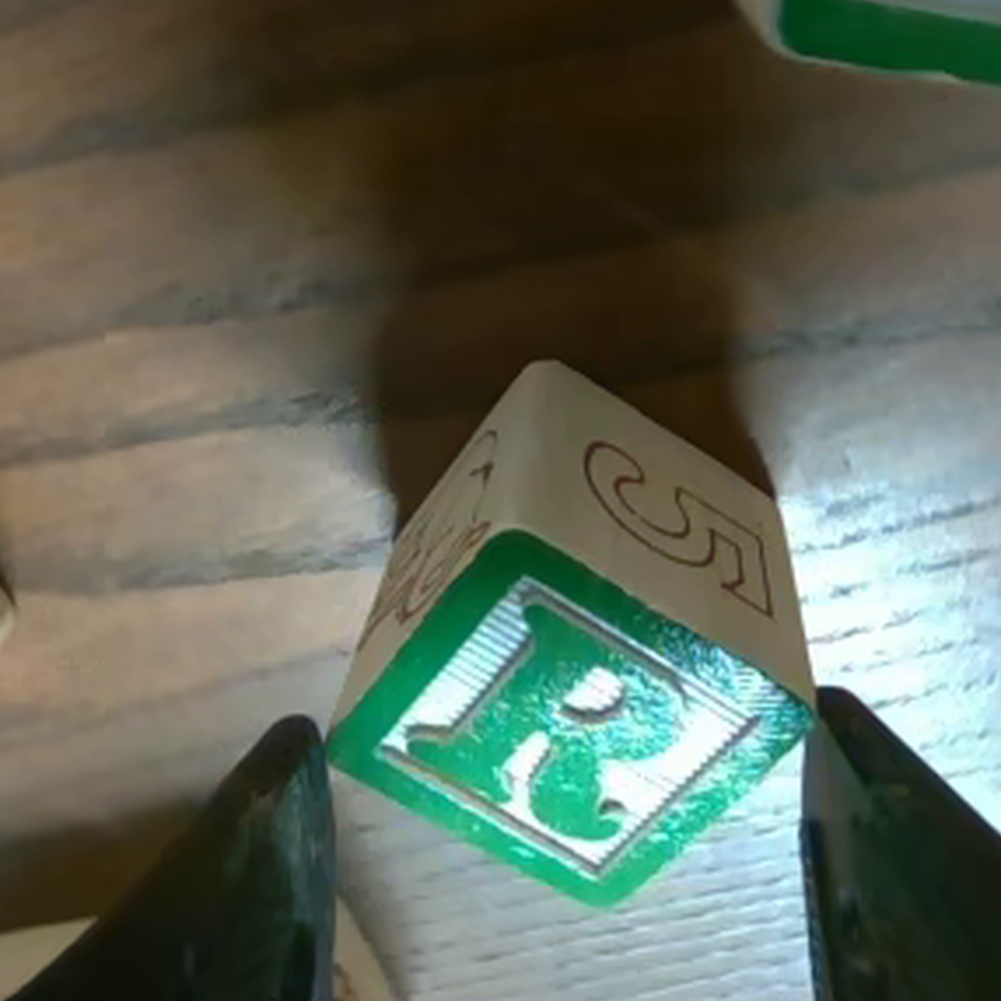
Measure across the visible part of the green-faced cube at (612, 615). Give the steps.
Physical size ~ 4.1 cm
Opposite edges: (471, 837), (712, 460)
Size in the image = sqrt((712 - 471)**2 + (837 - 460)**2) = 447 px
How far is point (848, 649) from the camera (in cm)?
12.2
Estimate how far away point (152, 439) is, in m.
0.118
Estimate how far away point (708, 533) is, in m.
0.101
